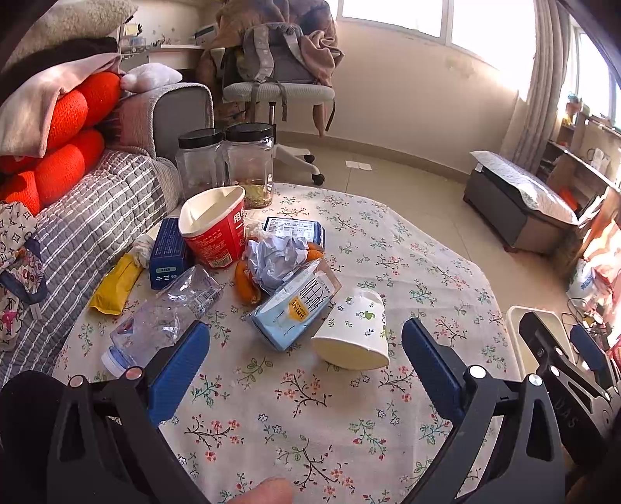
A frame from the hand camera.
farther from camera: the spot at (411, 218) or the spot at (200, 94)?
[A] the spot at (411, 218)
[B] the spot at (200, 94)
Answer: A
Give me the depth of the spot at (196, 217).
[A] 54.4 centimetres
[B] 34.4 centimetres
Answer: B
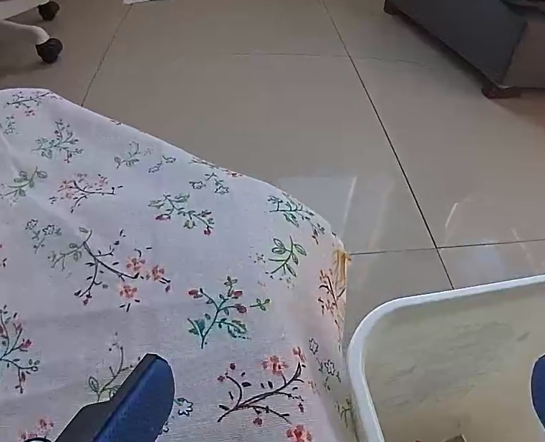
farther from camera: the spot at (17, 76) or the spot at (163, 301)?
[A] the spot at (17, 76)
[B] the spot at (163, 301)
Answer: A
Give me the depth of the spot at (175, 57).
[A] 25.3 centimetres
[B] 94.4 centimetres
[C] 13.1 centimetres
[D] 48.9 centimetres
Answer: B
